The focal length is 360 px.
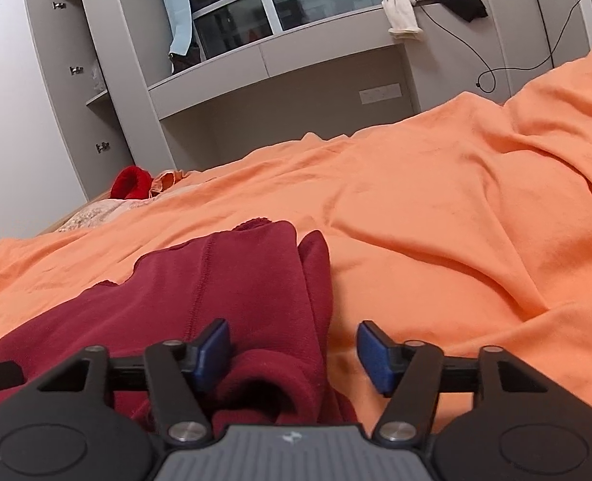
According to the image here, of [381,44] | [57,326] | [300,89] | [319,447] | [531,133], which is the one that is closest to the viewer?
[319,447]

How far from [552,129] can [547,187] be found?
14.5cm

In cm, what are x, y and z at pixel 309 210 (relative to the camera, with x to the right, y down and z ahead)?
(1.4, -3.1, 36.6)

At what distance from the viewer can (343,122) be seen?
2.176 metres

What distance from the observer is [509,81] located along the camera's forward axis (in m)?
1.344

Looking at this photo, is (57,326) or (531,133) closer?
(57,326)

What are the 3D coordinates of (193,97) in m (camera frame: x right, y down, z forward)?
(-0.554, -0.776, 1.789)

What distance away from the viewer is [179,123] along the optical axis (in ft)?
6.814

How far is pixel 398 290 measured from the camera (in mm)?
215

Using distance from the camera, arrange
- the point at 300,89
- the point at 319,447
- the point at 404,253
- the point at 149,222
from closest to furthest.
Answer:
the point at 319,447
the point at 404,253
the point at 149,222
the point at 300,89

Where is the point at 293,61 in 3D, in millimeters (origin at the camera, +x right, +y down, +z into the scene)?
(-15, -870, 1596)

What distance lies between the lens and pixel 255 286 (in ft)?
0.538

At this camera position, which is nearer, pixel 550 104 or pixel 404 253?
pixel 404 253

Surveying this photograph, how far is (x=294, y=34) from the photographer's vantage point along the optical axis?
153.0 cm

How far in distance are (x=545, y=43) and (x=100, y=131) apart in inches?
105.44

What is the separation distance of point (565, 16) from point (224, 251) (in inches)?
76.61

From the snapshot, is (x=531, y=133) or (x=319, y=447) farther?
(x=531, y=133)

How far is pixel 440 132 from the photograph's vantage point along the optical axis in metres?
0.437

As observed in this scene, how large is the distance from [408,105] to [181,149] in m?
1.415

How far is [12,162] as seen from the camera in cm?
149.6

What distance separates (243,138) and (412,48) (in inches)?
52.05

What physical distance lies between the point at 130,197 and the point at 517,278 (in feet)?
4.470

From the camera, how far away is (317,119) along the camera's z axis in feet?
7.237
